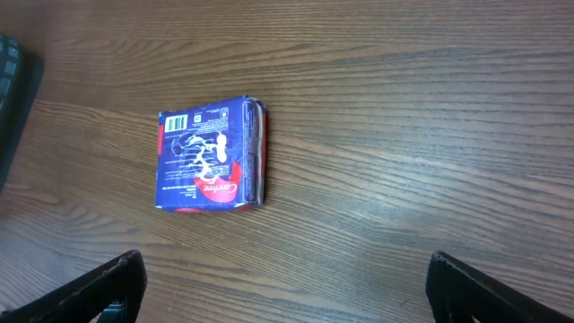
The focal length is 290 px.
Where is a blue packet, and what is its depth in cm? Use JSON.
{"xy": [210, 178], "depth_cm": 31.0}
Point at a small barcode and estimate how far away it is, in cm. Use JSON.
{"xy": [176, 122], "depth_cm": 34.1}
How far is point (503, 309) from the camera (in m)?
0.063
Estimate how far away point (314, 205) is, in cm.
32.5
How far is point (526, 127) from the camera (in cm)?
26.5
